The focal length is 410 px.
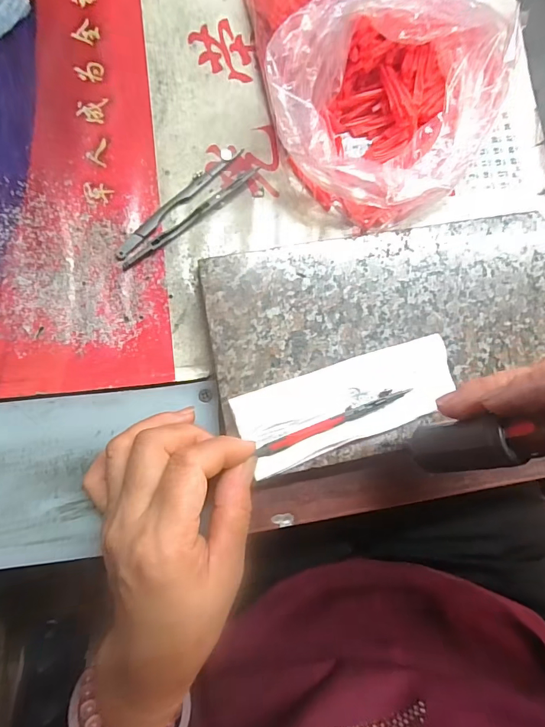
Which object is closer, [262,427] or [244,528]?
[244,528]

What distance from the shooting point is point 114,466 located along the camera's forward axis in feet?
0.676

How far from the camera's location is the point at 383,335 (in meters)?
0.248

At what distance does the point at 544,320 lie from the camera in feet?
0.850

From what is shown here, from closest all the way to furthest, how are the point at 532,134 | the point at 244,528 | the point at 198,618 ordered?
the point at 198,618
the point at 244,528
the point at 532,134

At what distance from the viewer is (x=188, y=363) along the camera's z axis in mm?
257

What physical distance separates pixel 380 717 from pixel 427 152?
0.350 meters

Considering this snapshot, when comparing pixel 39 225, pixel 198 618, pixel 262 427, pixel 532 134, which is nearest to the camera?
pixel 198 618

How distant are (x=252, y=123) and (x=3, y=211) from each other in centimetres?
17.0

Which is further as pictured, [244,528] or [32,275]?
[32,275]

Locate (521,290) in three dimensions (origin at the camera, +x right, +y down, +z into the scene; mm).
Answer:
(158, -47, 259)

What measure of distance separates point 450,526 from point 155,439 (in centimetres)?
30.5

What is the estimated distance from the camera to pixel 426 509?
39.2cm

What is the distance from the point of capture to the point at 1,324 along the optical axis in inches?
9.66

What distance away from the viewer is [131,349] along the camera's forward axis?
0.254 meters

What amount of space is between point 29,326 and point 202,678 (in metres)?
0.287

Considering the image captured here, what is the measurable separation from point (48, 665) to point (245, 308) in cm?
23.5

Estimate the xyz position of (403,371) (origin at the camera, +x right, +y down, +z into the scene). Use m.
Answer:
(0.078, 0.005, 0.241)

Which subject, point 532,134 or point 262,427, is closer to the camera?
point 262,427

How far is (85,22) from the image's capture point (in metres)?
0.270

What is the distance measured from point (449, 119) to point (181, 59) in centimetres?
18.4

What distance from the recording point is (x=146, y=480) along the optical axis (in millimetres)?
194

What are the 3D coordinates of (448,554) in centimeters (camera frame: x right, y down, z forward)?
(16.1, 17.4, 37.2)
